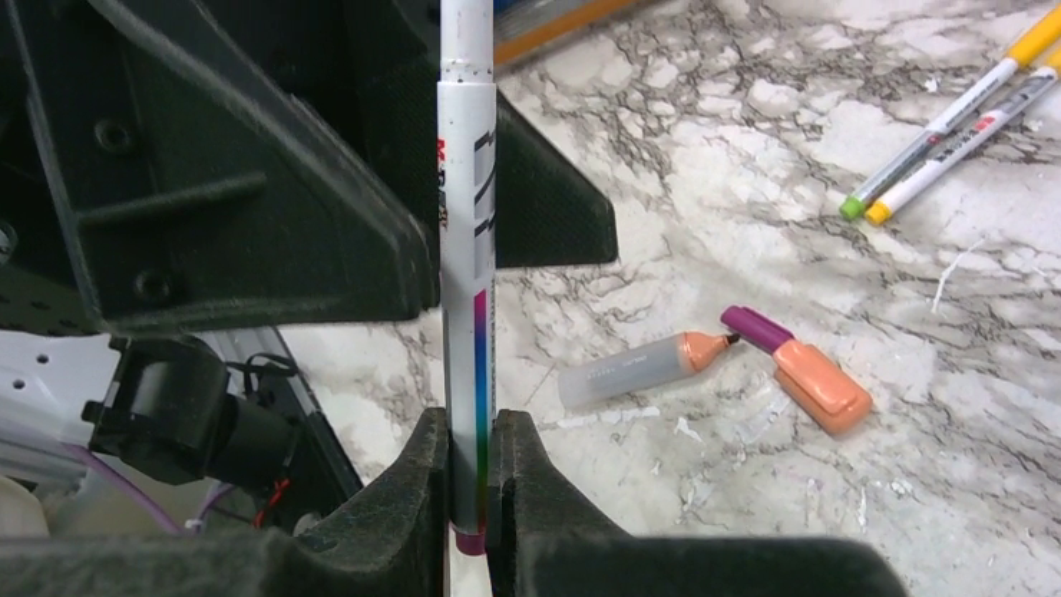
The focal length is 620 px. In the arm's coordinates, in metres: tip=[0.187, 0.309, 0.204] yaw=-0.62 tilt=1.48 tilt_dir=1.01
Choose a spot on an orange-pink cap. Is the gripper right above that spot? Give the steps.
Orange-pink cap: at (815, 386)
Where the gripper would land: (480, 422)
Error right in the picture ~ 0.064 m
Error up in the picture ~ 0.069 m
Picture right, in the arm's axes = (cos(yaw), sin(yaw)) = (cos(-0.62), sin(-0.62)) = (0.814, -0.581)
Picture up, in the arm's axes = (-sin(yaw), cos(yaw)) = (0.581, 0.814)
Move = error right * picture right + error up * picture up = 0.064 * (0.814, -0.581) + 0.069 * (0.581, 0.814) = (0.092, 0.019) m
New position = tip + move = (0.187, 0.309) + (0.092, 0.019) = (0.279, 0.328) m
Length of the move = sqrt(0.092**2 + 0.019**2) = 0.094 m
Lined up (within 0.02 m)? 0.094 >= 0.02, so no
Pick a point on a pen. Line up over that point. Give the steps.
Pen: at (468, 284)
Where the gripper would land: (480, 422)
Error right in the picture ~ 0.028 m
Error up in the picture ~ 0.000 m
Picture right, in the arm's axes = (cos(yaw), sin(yaw)) = (cos(-0.62), sin(-0.62)) = (0.814, -0.581)
Picture up, in the arm's axes = (-sin(yaw), cos(yaw)) = (0.581, 0.814)
Move = error right * picture right + error up * picture up = 0.028 * (0.814, -0.581) + 0.000 * (0.581, 0.814) = (0.023, -0.016) m
New position = tip + move = (0.187, 0.309) + (0.023, -0.016) = (0.210, 0.293) m
Length of the move = sqrt(0.023**2 + (-0.016)**2) = 0.028 m
Already lined up (within 0.02 m)? 0.028 >= 0.02, so no
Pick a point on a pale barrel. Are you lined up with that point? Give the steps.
Pale barrel: at (634, 368)
Where the gripper would land: (480, 422)
Error right in the picture ~ -0.021 m, ignoring height (the point only appears right of the landing spot because of the viewpoint)
Error up in the picture ~ 0.108 m
Picture right, in the arm's axes = (cos(yaw), sin(yaw)) = (cos(-0.62), sin(-0.62)) = (0.814, -0.581)
Picture up, in the arm's axes = (-sin(yaw), cos(yaw)) = (0.581, 0.814)
Move = error right * picture right + error up * picture up = -0.021 * (0.814, -0.581) + 0.108 * (0.581, 0.814) = (0.046, 0.100) m
New position = tip + move = (0.187, 0.309) + (0.046, 0.100) = (0.233, 0.409) m
Length of the move = sqrt(0.046**2 + 0.100**2) = 0.110 m
Lined up (within 0.02 m)? 0.110 >= 0.02, so no
